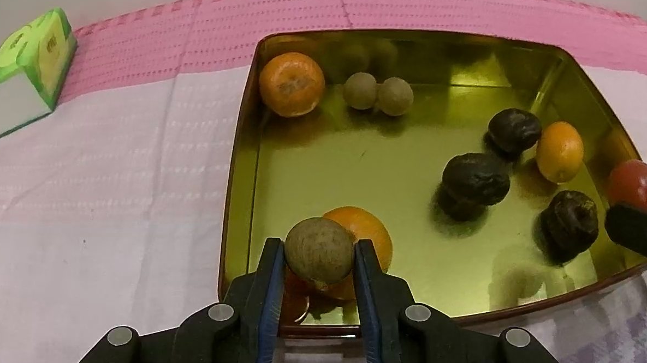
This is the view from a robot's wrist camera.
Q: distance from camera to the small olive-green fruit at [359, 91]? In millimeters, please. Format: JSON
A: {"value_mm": 215}
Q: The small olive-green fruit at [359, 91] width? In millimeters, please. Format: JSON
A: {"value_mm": 22}
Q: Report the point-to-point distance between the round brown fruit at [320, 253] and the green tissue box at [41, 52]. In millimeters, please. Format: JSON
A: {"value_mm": 330}
